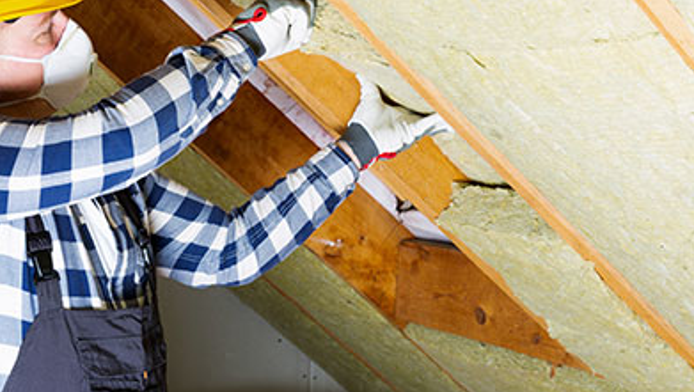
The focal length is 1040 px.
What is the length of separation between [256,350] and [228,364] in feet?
0.39

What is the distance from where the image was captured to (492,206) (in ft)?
6.39

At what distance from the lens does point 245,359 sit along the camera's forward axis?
3.73 meters

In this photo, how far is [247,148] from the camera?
2.43 m

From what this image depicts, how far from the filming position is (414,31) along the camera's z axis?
1479 mm

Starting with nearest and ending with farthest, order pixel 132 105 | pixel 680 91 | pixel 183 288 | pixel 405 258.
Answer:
pixel 680 91 → pixel 132 105 → pixel 405 258 → pixel 183 288

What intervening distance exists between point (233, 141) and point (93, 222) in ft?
2.33

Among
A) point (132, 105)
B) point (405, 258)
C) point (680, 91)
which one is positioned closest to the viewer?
point (680, 91)

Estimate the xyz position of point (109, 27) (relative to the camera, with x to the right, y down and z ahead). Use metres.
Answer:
(-0.51, -0.36, 2.25)

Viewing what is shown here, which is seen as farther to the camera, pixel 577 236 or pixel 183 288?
pixel 183 288

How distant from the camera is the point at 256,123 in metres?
2.43

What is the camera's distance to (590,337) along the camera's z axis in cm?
204

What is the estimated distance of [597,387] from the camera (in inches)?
87.6

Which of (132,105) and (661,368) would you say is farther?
(661,368)

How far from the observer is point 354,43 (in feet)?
5.88

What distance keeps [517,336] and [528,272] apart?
1.27ft

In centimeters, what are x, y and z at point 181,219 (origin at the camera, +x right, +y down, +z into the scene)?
(-31, 4, 198)

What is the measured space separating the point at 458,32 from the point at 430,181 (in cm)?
67

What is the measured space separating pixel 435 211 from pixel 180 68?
645mm

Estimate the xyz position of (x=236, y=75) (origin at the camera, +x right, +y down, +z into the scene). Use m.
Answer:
(-0.18, -0.19, 1.68)

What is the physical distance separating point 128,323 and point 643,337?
0.92 meters

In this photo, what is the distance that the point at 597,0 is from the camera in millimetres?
1139
